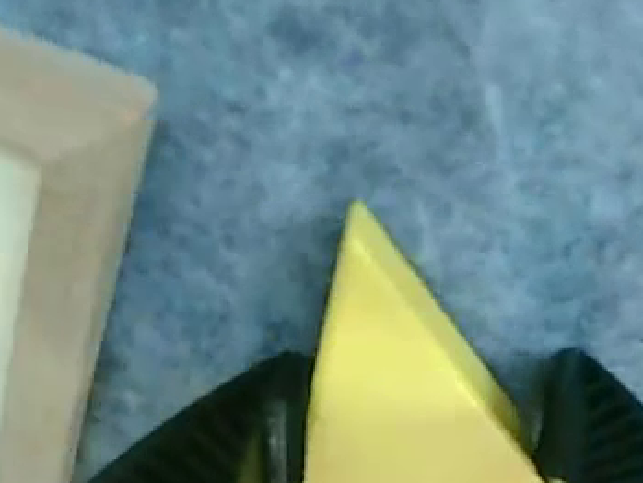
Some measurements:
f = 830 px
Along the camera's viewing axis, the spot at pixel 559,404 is 4 in out.
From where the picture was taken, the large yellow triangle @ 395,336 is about 4 in away.
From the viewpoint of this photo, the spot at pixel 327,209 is 4 in away.
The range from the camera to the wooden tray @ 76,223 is 4 in.
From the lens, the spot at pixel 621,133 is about 4 in away.
